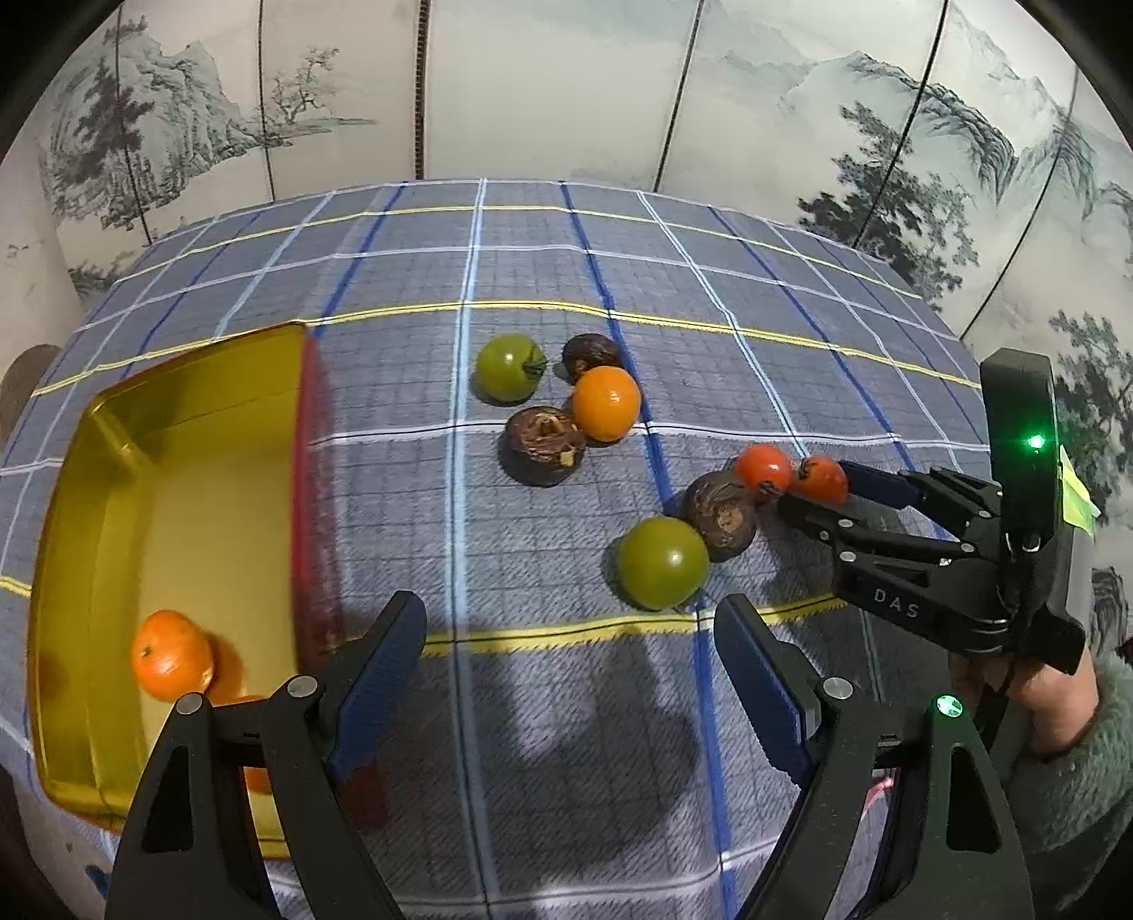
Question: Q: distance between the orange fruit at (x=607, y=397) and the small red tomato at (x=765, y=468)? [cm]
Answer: 8.6cm

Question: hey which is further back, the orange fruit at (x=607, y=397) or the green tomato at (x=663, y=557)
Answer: The orange fruit

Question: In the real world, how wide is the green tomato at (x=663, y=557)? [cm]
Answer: 3.6cm

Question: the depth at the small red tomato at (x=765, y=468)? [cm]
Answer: 20.1cm

